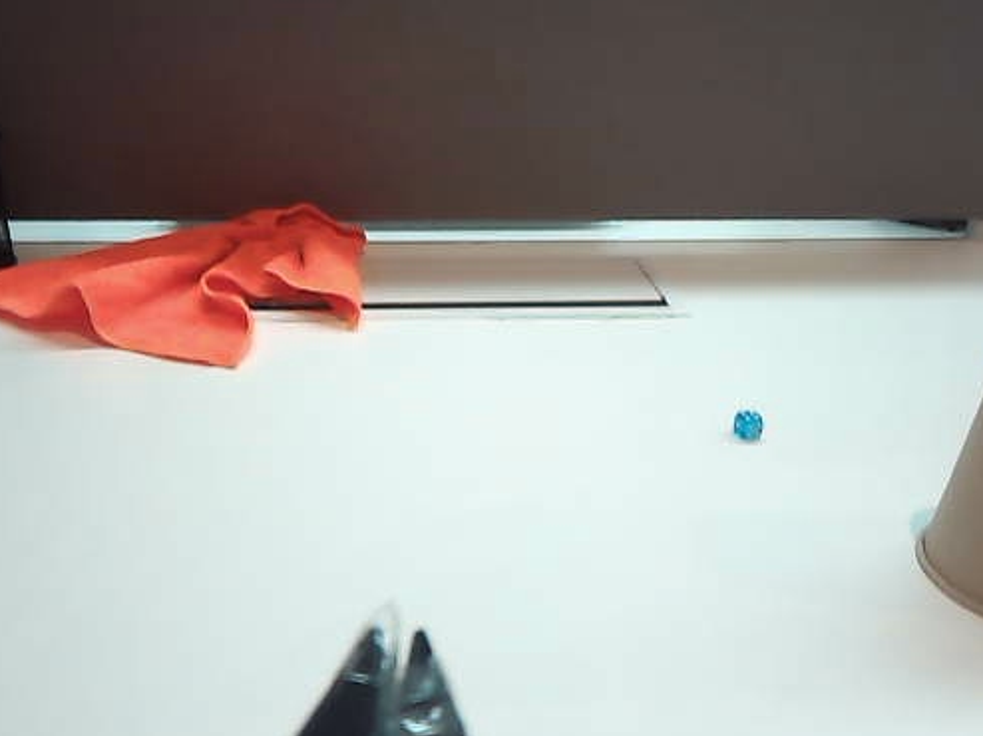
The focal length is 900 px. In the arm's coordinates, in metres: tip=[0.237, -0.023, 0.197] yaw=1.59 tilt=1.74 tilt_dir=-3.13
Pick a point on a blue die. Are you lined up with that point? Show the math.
Blue die: pixel (749, 422)
Spot straight below the gripper: below the image
Gap right in the image: about 0.144 m
Gap up in the image: about 0.349 m
Image right, in the arm's axes = (cos(yaw), sin(yaw)) = (cos(1.59), sin(1.59)) = (-0.019, 1.000)
Image up, in the arm's axes = (-sin(yaw), cos(yaw)) = (-1.000, -0.019)
Move = gap right * image right + gap up * image up = 0.144 * (-0.019, 1.000) + 0.349 * (-1.000, -0.019) = (-0.352, 0.137) m
Goal = tip + move = (0.237, -0.023) + (-0.352, 0.137) = (-0.115, 0.114) m
Length of the move = sqrt((-0.352)^2 + 0.137^2) = 0.378 m
Lined up (within 0.02 m)? 0.378 >= 0.02, so no
